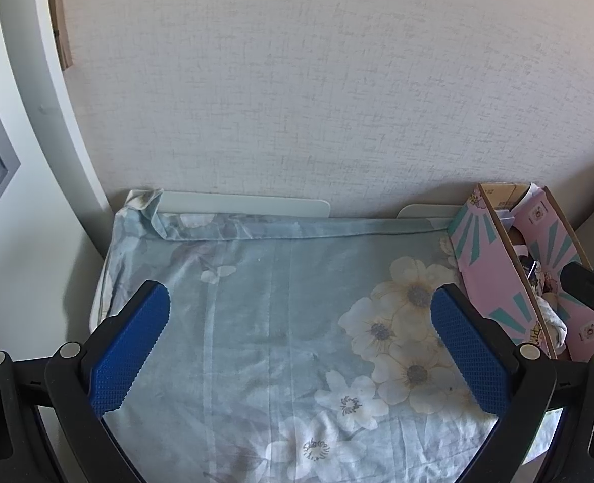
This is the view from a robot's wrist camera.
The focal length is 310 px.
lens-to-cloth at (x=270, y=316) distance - 40 cm
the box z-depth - 37 cm
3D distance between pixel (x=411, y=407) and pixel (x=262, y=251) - 30 cm
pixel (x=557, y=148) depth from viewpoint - 35 cm
